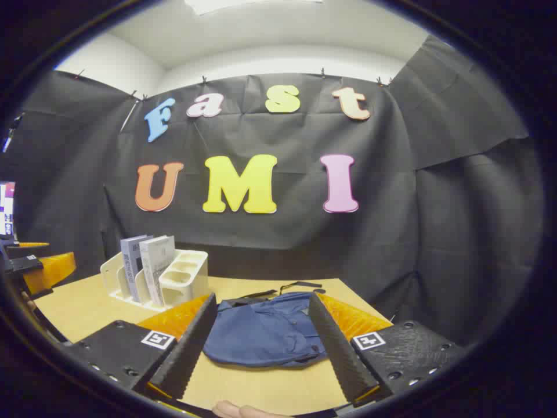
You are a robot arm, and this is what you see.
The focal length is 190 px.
How far does the camera sit from the point at [163, 139]? Answer: 0.921 m
please estimate depth for the point at [288, 137] Answer: 0.891 m
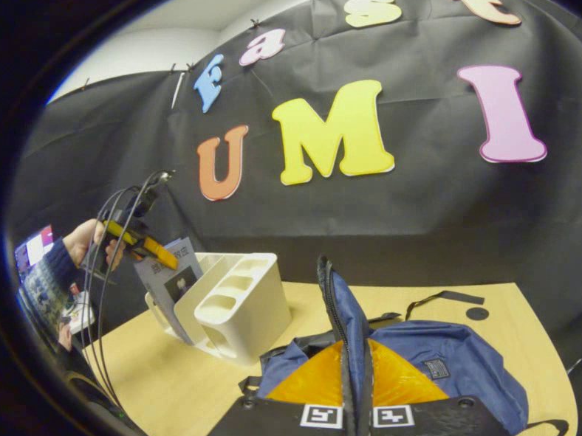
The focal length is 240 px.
How far does the camera sit from the tilted book @ [168, 282]? Answer: 0.464 m
please estimate depth for the black strap @ [467, 299] Answer: 0.443 m
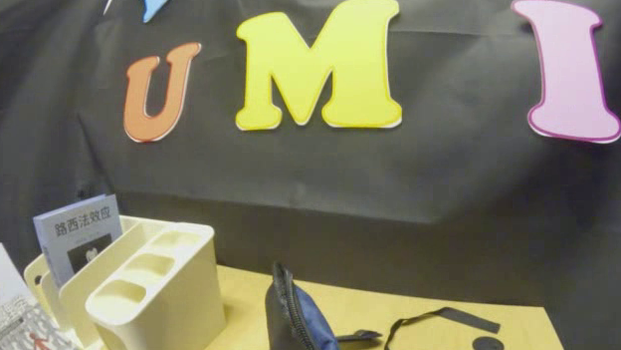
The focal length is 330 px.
How far does the camera sit from the point at [229, 305]? Answer: 0.565 m
please estimate depth for the point at [330, 76] Answer: 0.593 m
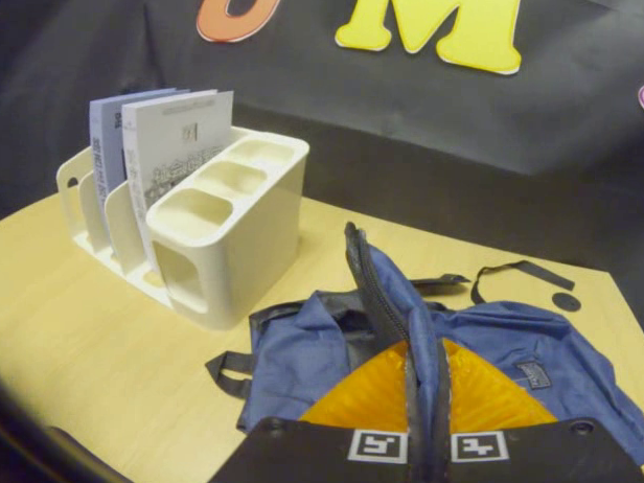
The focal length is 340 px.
How far does the camera sit from the point at [557, 32]? Answer: 0.356 m
please estimate depth for the point at [593, 112] Answer: 0.379 m
